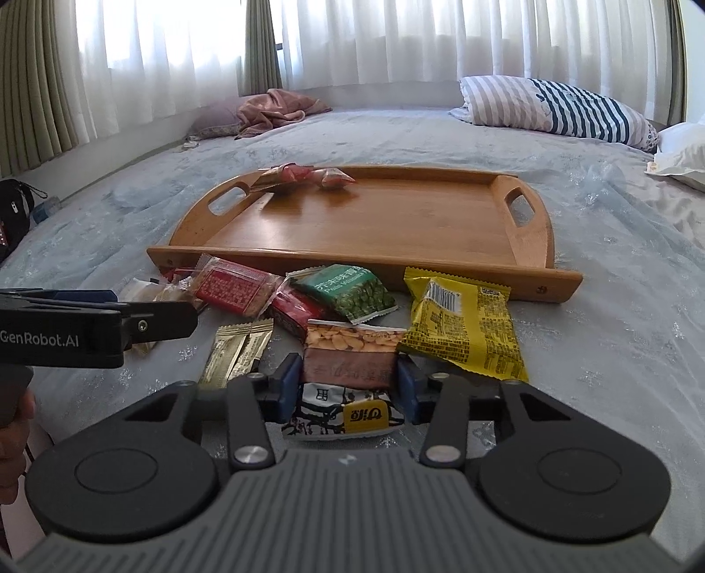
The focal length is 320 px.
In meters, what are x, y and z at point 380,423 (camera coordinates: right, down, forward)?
(0.013, 0.058, 0.125)

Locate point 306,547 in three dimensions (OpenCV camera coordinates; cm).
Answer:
(-0.6, 3.7, 3.5)

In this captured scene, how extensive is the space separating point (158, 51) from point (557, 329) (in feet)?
4.855

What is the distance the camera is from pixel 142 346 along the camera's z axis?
19.3 centimetres

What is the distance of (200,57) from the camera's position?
112.7 centimetres

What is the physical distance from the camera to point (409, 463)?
2.10 inches

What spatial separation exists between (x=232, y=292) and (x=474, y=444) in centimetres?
17.4

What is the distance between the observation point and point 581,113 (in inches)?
35.99

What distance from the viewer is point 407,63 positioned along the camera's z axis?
1391 millimetres

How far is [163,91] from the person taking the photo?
3.313 ft

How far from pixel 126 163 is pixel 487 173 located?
124.6 cm

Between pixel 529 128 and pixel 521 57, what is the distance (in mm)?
609

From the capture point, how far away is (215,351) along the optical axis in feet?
0.597

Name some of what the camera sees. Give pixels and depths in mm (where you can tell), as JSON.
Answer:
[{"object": "black bag", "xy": [13, 207]}, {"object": "wooden tray", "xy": [375, 225], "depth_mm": 314}, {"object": "yellow pack", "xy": [463, 331], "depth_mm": 163}, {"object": "green pea pack", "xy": [348, 291], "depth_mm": 200}, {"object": "brown peanut pack", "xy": [353, 353], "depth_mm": 137}]

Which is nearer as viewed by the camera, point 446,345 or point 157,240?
point 446,345

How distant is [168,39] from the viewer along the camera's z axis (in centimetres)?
92.3

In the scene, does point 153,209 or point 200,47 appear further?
point 200,47

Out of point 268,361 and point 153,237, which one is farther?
point 153,237
